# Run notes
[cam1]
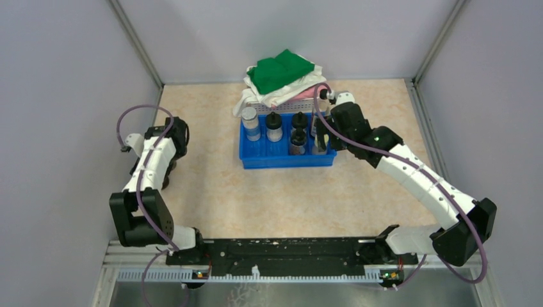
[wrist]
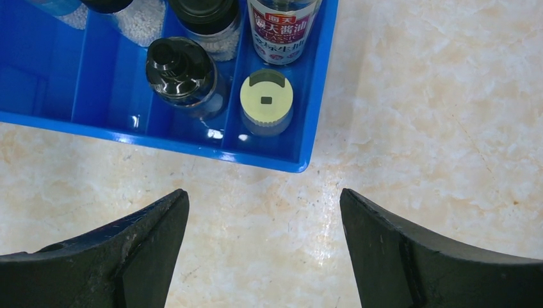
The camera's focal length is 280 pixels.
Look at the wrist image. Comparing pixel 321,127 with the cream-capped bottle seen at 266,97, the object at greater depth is pixel 321,127.
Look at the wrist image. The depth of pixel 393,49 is 0.353 metres.
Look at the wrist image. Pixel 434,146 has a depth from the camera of 0.356 metres.
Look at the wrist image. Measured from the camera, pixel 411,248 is 0.077 metres away.
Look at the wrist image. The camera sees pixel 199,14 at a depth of 0.239 metres.
